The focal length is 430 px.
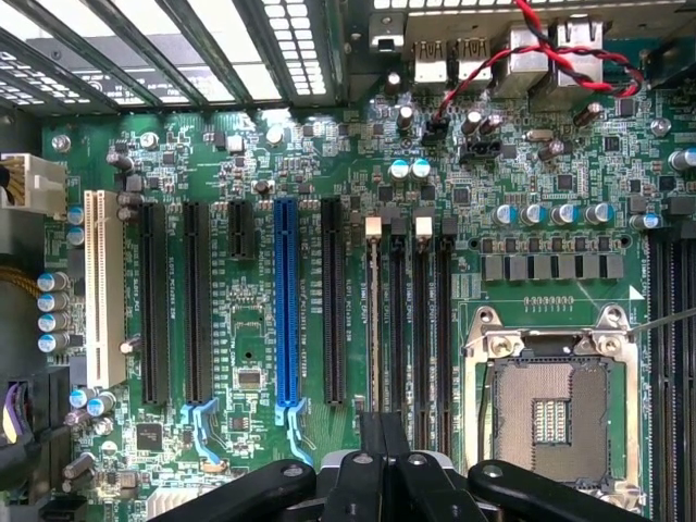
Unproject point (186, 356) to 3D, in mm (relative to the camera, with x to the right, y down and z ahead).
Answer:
(-72, 41, 192)

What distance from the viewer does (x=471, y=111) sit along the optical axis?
190 millimetres

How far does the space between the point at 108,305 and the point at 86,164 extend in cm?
6.8

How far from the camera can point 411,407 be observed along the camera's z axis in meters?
0.191

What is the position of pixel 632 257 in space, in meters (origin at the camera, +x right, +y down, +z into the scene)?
(0.126, -0.004, 0.188)

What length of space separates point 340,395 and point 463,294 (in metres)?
0.070

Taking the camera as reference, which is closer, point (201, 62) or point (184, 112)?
point (201, 62)

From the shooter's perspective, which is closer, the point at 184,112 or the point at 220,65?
the point at 220,65

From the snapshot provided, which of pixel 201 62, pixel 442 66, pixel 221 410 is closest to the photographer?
pixel 201 62

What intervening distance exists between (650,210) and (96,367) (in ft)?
0.827

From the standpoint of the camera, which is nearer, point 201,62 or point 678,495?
point 201,62

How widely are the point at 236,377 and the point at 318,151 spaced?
0.110 metres

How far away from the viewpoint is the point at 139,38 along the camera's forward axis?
13.5 centimetres

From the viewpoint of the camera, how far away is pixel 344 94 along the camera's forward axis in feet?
0.608

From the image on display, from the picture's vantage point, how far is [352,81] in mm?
194

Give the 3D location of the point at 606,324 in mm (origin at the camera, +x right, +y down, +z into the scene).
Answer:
(115, 26, 188)

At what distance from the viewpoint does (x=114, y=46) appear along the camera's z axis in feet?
0.468

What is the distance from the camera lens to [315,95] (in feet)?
0.594

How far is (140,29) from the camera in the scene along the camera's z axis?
0.431ft

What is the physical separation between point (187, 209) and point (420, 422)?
0.139 metres

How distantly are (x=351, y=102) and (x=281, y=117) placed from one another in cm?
3.3

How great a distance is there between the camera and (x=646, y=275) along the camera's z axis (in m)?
0.187

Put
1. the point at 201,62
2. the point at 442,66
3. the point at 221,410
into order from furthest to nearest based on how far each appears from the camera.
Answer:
1. the point at 221,410
2. the point at 442,66
3. the point at 201,62
